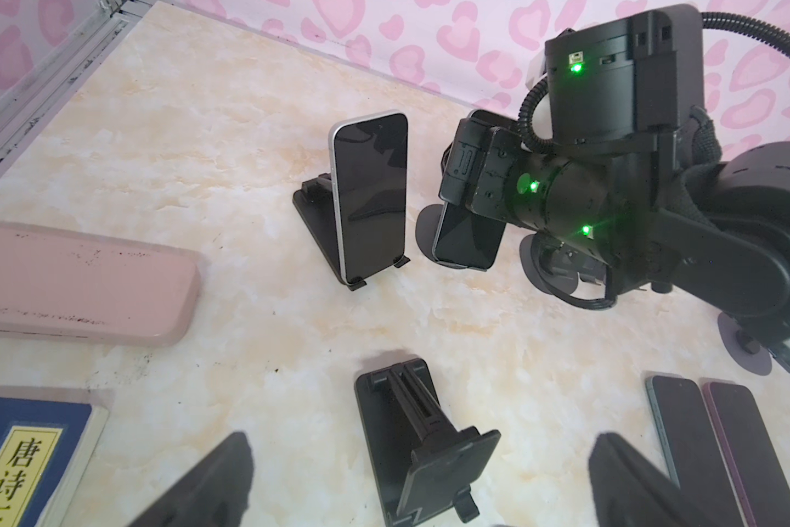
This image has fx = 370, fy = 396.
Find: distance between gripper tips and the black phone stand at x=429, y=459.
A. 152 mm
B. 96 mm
A. 152 mm
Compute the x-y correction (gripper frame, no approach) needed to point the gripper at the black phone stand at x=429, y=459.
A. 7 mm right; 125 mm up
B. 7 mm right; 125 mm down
B. 7 mm right; 125 mm down
